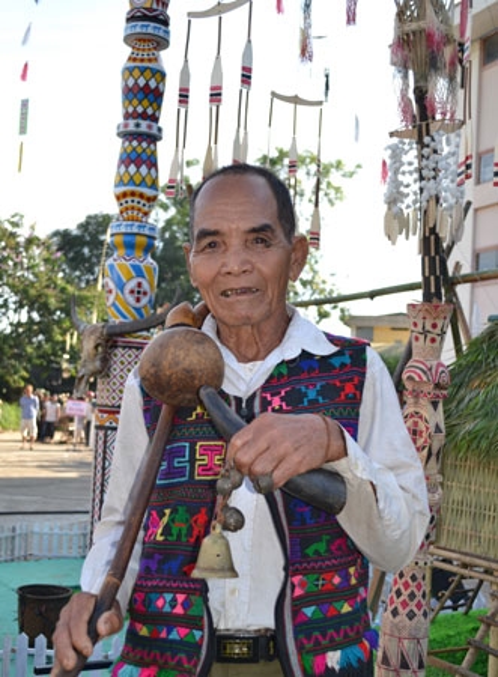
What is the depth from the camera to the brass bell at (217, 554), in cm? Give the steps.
Edge pixels: (214, 522), (214, 579)
Real size across the view ~ 7.3 cm
Size in the image = 579 - 522 = 57 px
Focal length ~ 870 px
Depth = focal length * real size / size in the image = 870 * 7.3 / 57 = 111.4 cm
